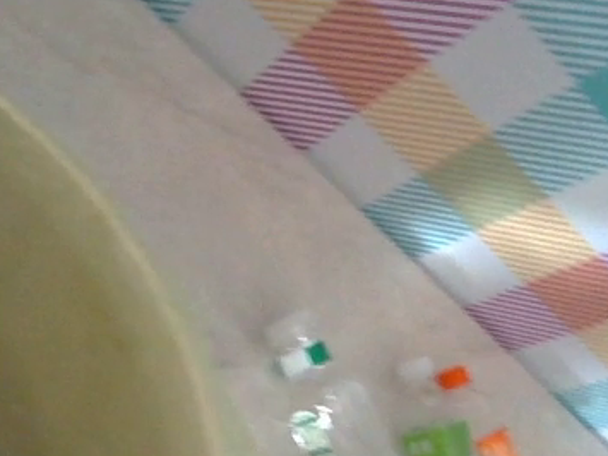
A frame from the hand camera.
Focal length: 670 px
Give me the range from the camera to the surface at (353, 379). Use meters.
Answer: 0.614 meters
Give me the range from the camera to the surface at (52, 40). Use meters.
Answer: 0.550 meters
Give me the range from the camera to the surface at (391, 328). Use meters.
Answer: 0.673 meters
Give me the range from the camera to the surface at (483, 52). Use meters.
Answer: 0.554 meters
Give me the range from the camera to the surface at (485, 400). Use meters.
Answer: 0.725 meters
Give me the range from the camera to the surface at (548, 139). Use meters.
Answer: 0.586 meters
